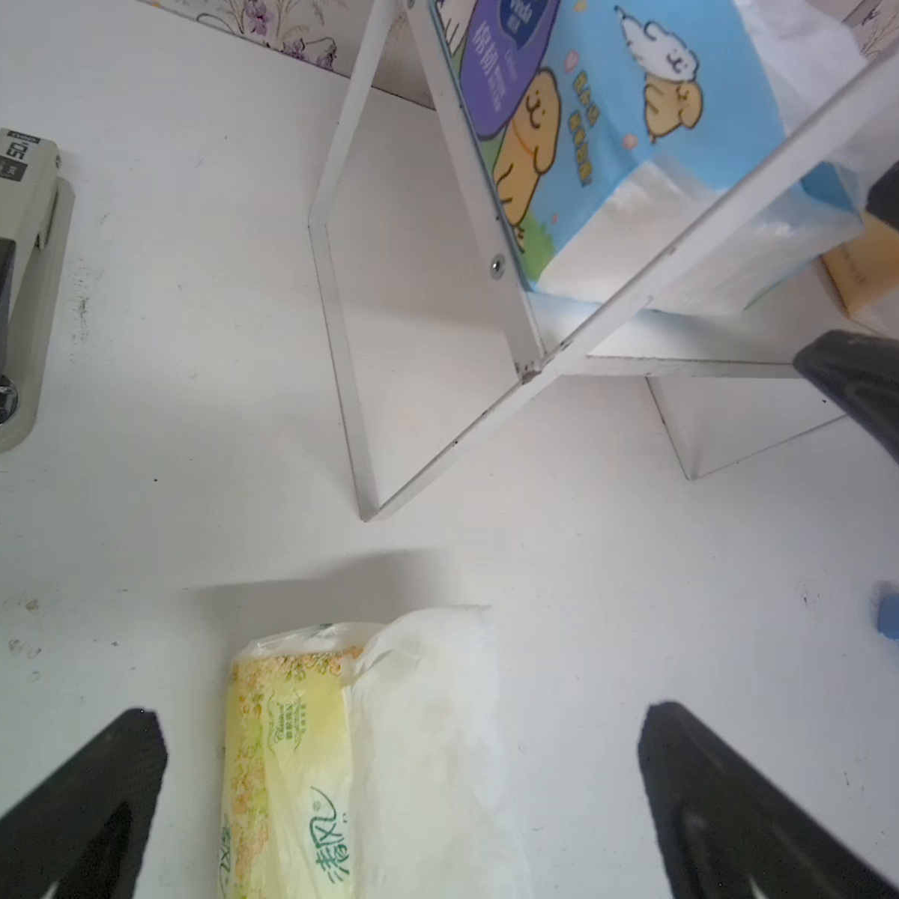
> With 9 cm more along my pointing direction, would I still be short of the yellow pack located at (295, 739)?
no
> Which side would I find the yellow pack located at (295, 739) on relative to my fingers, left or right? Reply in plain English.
To reach the yellow pack located at (295, 739), the hand has to go left.
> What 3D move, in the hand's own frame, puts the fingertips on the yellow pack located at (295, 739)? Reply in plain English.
The TCP reaches the yellow pack located at (295, 739) after a tool-frame translation of 4.3 cm to the left, 9.5 cm down and 6.3 cm forward.
